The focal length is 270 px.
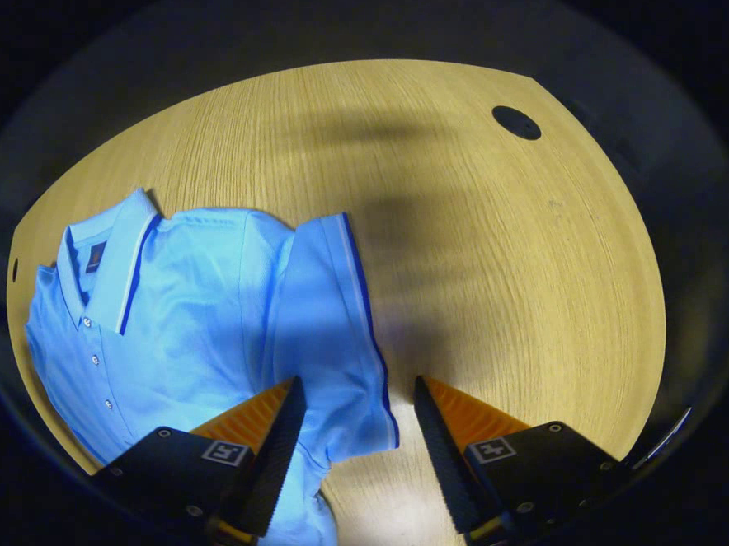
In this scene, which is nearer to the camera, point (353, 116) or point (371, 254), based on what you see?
point (371, 254)

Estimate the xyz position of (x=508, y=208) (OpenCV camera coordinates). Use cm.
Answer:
(9.8, -4.9, 15.6)

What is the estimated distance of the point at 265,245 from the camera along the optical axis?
0.486 feet

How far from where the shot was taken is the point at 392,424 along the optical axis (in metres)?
0.12

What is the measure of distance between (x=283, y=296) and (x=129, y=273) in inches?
4.98

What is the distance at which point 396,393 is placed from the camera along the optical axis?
132mm

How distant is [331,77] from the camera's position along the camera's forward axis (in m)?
0.19

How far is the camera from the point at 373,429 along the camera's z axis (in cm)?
12.3

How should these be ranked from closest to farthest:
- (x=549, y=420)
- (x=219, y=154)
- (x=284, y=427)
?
1. (x=284, y=427)
2. (x=549, y=420)
3. (x=219, y=154)

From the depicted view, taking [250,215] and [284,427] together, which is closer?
[284,427]

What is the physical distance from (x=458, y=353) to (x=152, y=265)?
20.5cm

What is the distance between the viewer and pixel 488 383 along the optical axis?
0.420ft

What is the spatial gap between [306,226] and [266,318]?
65 mm

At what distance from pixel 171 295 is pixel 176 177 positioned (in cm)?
11.2

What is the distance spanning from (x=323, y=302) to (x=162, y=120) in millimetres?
300

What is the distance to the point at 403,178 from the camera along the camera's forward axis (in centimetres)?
16.0

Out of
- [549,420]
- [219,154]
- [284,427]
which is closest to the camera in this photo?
[284,427]

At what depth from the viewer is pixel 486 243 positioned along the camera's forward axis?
0.490 feet

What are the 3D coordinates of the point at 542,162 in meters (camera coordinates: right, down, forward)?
(0.152, -0.105, 0.169)

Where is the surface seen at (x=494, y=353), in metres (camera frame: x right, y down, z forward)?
(0.075, 0.052, 0.133)

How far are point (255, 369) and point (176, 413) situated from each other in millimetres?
80

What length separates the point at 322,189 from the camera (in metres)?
0.16

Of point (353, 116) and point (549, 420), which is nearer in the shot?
point (549, 420)
